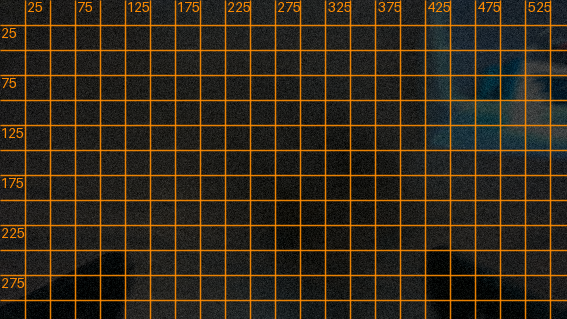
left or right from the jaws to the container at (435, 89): right
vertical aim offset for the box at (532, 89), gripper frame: up: 0.6 centimeters
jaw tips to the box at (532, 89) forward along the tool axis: 23.7 centimeters
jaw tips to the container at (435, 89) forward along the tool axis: 19.7 centimeters
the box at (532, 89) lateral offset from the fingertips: right: 26.4 centimeters
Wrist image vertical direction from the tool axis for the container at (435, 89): up
